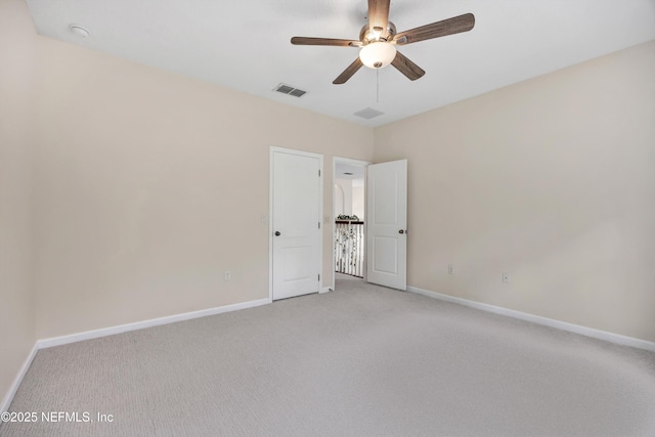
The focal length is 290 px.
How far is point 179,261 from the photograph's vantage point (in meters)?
3.29

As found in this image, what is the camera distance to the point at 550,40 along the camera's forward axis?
2.61 meters

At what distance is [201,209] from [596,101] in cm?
430

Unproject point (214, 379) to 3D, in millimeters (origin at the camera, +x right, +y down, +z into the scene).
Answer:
(-827, 1175, 2146)

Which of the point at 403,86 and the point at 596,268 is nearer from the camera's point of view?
the point at 596,268

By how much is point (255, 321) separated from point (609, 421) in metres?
2.93

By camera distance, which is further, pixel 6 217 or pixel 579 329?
pixel 579 329

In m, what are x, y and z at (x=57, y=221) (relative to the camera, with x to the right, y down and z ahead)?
(-2.42, 0.03, 2.63)

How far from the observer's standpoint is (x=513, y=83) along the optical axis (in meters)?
3.45

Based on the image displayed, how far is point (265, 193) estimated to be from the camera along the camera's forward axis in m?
3.95

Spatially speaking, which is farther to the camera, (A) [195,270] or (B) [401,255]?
(B) [401,255]

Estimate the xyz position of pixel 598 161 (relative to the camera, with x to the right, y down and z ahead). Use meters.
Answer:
(2.67, -0.57, 2.90)

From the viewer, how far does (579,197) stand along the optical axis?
9.82 ft

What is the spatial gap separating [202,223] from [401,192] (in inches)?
116

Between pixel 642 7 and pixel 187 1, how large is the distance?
3.41 meters

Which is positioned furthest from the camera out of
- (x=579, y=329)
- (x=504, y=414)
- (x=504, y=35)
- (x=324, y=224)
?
(x=324, y=224)

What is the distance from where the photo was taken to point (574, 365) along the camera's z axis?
7.70ft

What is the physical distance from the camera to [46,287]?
102 inches

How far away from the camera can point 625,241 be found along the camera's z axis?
9.00 ft

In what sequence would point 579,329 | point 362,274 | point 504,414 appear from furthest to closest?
point 362,274
point 579,329
point 504,414

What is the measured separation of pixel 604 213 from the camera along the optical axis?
2.85 m

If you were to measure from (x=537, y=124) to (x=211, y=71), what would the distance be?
12.0 ft

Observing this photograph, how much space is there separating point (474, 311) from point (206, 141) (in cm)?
388
